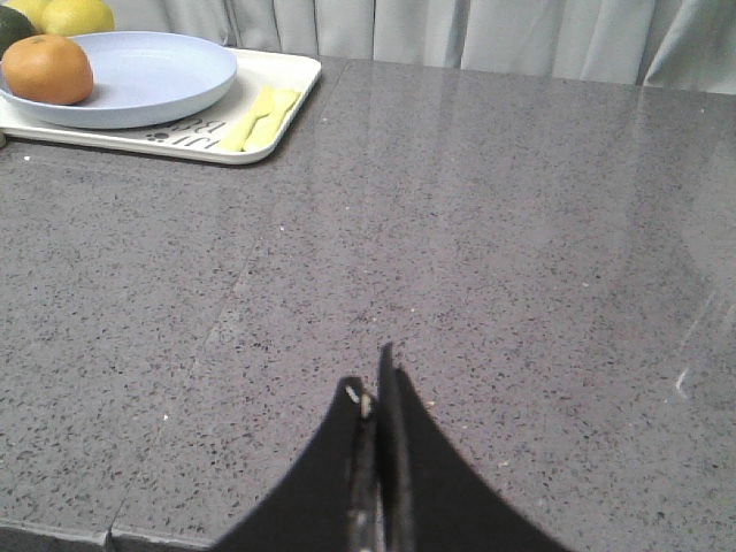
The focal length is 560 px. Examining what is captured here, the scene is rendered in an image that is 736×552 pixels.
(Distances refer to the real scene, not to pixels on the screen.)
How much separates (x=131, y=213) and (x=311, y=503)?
0.38 metres

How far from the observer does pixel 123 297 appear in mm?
342

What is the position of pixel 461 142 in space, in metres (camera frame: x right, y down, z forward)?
(0.094, -0.116, 0.547)

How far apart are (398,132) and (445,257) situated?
204 millimetres

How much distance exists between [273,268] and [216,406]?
11.3cm

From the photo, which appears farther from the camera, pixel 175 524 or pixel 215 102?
pixel 215 102

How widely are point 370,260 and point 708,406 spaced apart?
211mm

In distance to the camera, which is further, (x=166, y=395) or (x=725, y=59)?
(x=725, y=59)

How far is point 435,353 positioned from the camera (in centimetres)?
32.0

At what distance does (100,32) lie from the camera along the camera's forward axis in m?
0.66

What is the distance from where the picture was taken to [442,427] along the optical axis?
280 millimetres

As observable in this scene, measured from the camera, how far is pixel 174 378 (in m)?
0.29

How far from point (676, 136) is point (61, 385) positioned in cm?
59.1

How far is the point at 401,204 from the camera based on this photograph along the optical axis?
44.8 cm

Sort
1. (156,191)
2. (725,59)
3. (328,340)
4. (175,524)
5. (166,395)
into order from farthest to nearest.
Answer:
(725,59), (156,191), (328,340), (166,395), (175,524)

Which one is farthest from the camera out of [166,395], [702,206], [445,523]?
[702,206]

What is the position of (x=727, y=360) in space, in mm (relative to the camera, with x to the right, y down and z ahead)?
(209, 56, 329)

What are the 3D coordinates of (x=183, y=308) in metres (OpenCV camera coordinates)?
(-0.107, 0.027, 0.338)

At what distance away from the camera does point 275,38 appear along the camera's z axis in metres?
0.73

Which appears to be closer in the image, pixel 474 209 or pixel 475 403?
pixel 475 403

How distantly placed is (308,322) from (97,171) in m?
0.24

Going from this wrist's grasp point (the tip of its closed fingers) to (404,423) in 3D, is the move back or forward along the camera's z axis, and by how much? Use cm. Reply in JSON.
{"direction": "back", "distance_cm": 2.6}

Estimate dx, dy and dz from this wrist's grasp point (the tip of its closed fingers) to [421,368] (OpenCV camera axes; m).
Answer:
(0.028, 0.026, 0.194)

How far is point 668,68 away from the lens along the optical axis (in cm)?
69.9

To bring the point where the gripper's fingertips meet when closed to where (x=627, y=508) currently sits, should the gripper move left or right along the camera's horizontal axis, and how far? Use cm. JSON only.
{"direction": "right", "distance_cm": 11.3}

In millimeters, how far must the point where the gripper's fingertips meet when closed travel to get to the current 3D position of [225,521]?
154

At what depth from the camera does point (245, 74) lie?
2.142 ft
